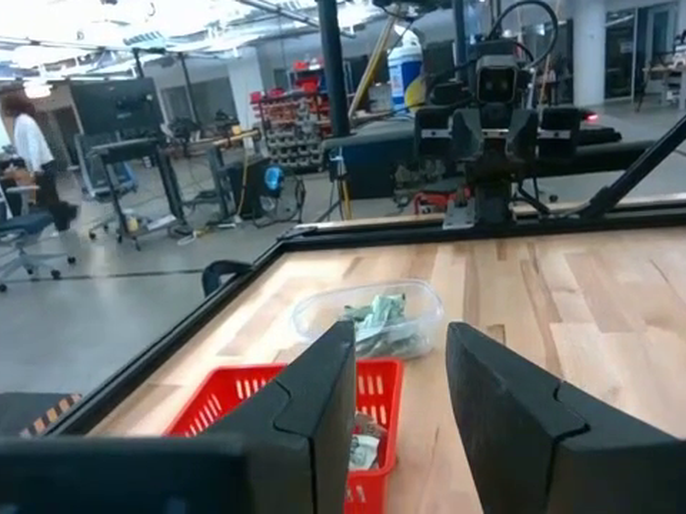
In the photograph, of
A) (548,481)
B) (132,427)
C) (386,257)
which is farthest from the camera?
(386,257)

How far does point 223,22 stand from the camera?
3675 millimetres

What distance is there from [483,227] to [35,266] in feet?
12.139

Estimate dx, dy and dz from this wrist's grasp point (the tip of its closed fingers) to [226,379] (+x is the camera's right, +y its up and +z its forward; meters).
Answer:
(-0.099, -0.069, 0.230)

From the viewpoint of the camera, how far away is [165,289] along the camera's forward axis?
2621mm

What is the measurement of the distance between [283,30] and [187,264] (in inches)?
80.64

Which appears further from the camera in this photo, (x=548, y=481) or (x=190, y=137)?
(x=190, y=137)

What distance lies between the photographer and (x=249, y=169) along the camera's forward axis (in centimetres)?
343.9

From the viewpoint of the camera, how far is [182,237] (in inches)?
134.18

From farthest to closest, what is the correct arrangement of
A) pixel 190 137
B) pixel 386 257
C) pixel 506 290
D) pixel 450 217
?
pixel 190 137
pixel 450 217
pixel 386 257
pixel 506 290

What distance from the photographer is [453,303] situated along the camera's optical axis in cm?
42.0

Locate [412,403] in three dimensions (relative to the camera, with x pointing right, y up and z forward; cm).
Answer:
(4.8, -10.1, 31.5)

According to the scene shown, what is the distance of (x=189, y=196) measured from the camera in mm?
3894

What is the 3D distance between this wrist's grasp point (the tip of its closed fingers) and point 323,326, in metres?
0.326

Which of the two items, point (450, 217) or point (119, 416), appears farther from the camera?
point (450, 217)

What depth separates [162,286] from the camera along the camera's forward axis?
8.767 feet

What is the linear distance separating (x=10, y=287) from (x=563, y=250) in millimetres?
3612

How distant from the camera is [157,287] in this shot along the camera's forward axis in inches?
104.92

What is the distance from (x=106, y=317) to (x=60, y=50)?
9.263 ft

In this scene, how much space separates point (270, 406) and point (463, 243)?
1.622 feet

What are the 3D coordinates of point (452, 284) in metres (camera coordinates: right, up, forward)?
(0.108, -0.027, 0.452)

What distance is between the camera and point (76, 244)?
3.777 meters

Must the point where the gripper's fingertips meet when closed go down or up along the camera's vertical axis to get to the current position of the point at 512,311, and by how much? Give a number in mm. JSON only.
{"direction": "down", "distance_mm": 27}

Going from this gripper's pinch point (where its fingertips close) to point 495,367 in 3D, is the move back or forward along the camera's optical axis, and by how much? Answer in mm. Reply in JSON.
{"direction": "back", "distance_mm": 30}

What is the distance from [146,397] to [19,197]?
4.222m

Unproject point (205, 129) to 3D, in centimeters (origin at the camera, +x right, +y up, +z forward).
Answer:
(-113.6, 105.8, 387.9)

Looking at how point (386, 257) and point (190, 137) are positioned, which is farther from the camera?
point (190, 137)
